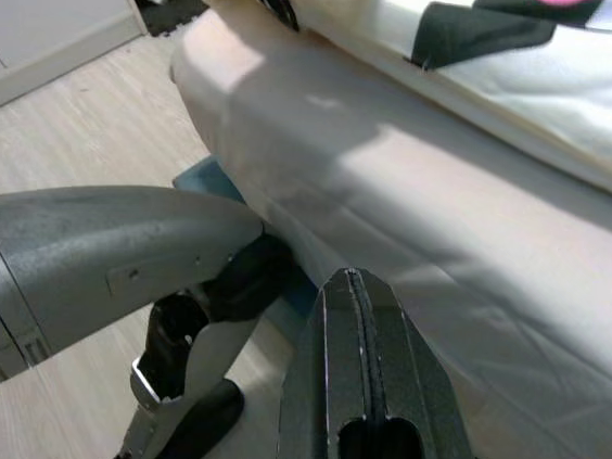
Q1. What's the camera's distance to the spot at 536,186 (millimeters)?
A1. 214 mm.

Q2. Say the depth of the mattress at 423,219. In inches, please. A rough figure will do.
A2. 9 in.

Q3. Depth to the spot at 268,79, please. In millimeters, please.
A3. 324 mm.

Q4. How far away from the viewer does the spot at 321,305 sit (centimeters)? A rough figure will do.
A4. 9 cm.

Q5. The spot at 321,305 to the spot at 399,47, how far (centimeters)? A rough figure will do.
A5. 20 cm.

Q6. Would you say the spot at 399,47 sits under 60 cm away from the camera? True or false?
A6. True.

